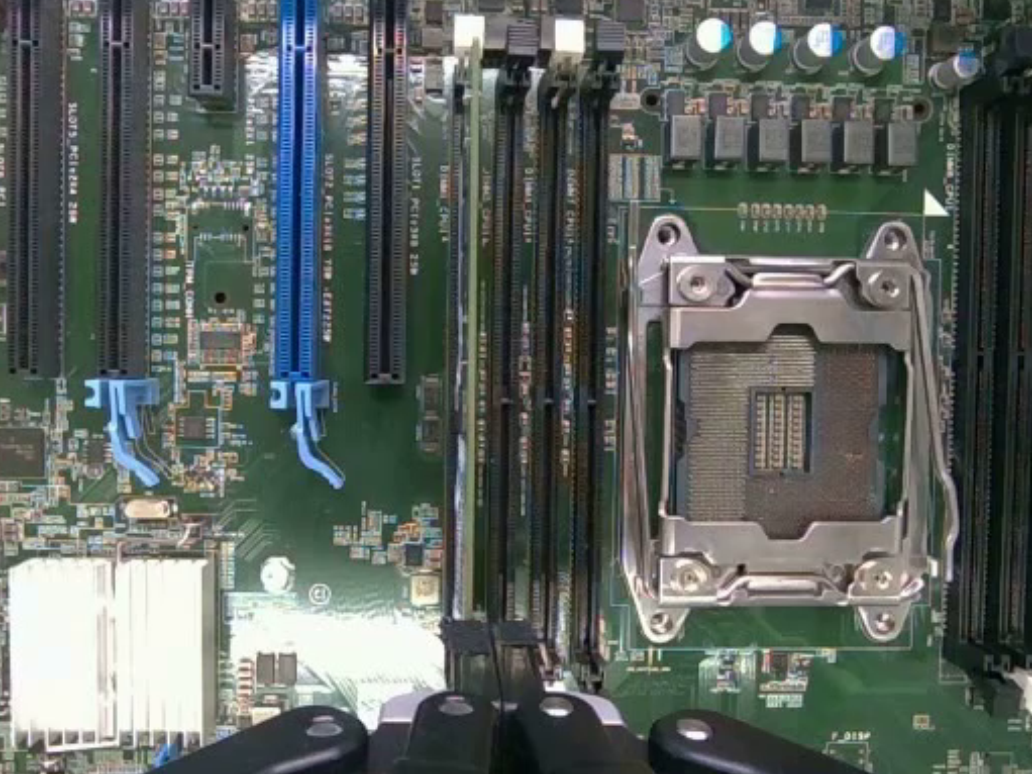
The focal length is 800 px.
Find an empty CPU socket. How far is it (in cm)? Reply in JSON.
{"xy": [786, 431], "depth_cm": 19.1}
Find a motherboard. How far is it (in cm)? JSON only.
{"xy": [338, 508], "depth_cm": 19.1}
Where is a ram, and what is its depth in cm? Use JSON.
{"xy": [467, 328], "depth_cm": 18.6}
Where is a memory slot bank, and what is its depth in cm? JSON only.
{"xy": [530, 338], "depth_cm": 19.0}
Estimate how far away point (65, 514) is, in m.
0.19
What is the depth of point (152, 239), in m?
0.19
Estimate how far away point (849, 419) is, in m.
0.19
